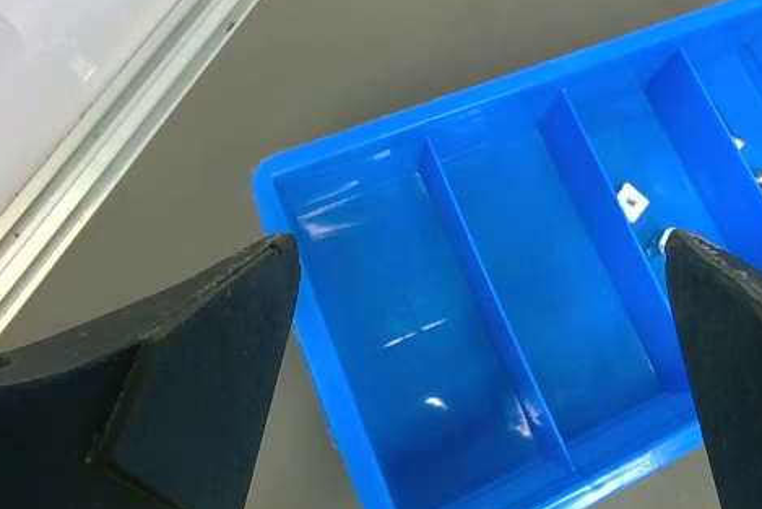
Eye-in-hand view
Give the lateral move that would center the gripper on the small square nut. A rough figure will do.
10 cm right.

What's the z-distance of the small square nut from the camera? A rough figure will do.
40 cm.

